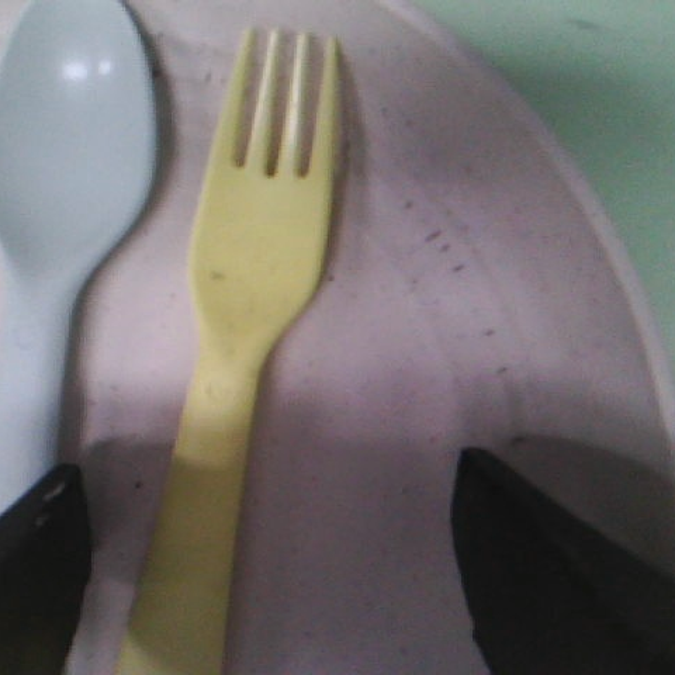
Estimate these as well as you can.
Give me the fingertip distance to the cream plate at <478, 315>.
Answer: The gap from the gripper tips to the cream plate at <478, 315> is around 52 mm.
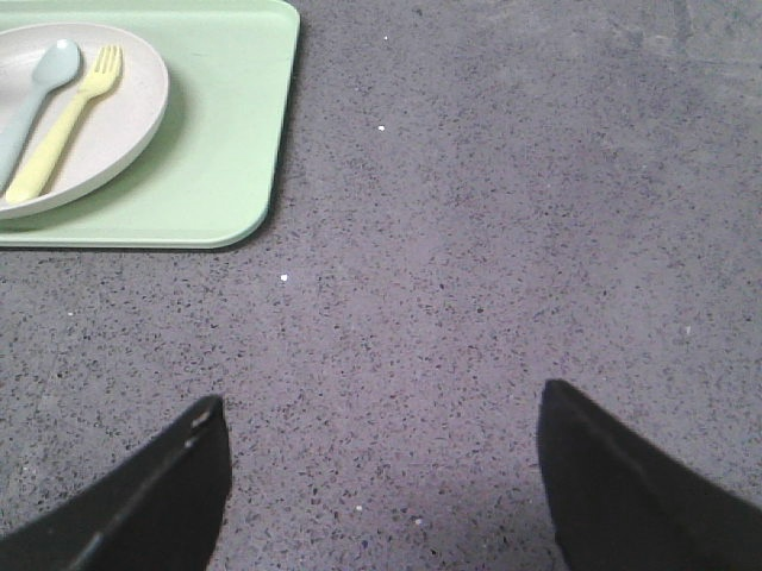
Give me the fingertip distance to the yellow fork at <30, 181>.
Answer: The gap from the gripper tips to the yellow fork at <30, 181> is around 367 mm.
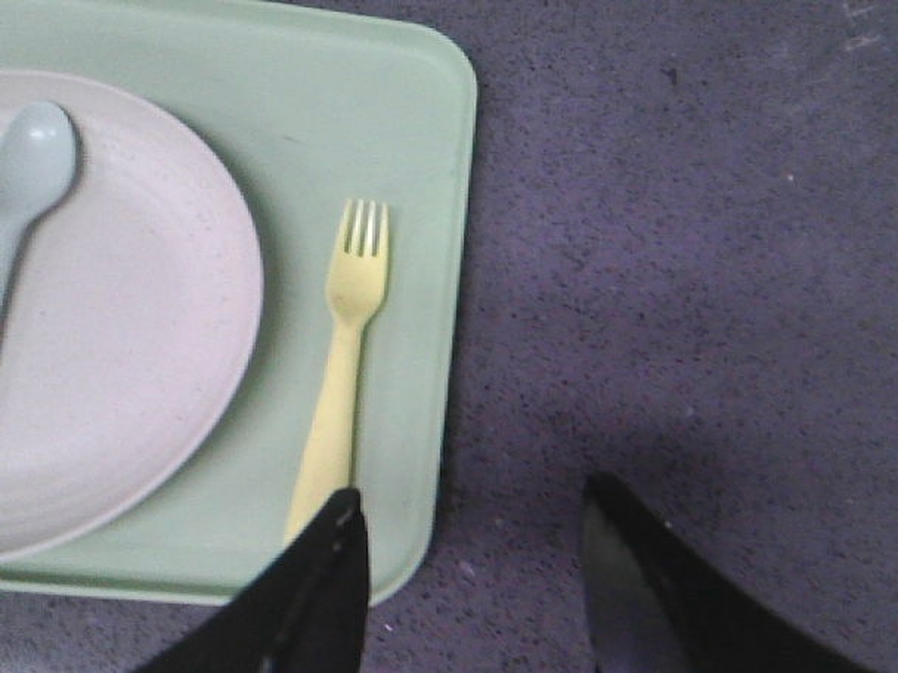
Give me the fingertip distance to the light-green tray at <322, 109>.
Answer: The gap from the gripper tips to the light-green tray at <322, 109> is around 275 mm.
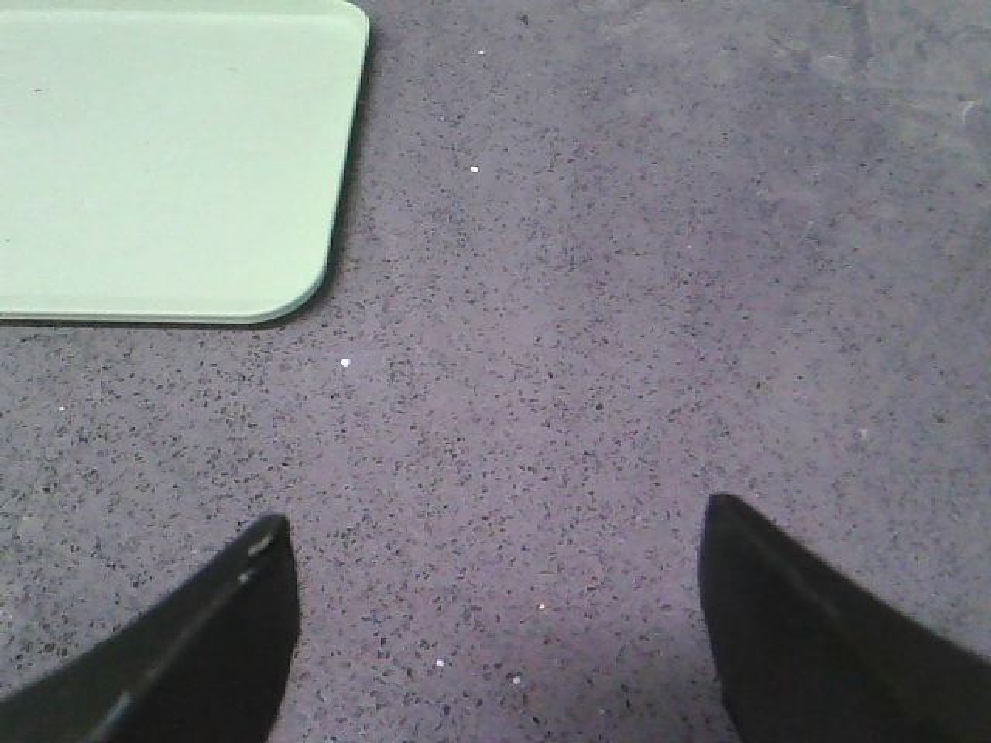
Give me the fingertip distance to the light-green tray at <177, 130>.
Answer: The gap from the gripper tips to the light-green tray at <177, 130> is around 405 mm.
